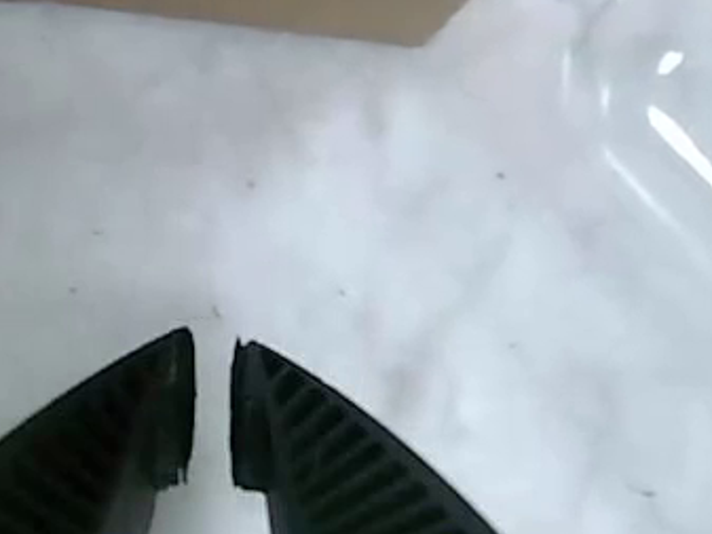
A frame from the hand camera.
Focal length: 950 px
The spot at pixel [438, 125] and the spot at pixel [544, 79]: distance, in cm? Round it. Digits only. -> 2
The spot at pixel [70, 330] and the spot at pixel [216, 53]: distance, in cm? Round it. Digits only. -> 5
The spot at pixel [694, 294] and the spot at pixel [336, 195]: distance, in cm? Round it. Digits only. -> 6
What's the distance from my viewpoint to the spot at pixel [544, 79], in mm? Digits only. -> 167
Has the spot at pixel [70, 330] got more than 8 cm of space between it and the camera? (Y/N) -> Y
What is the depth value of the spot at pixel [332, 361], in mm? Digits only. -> 160
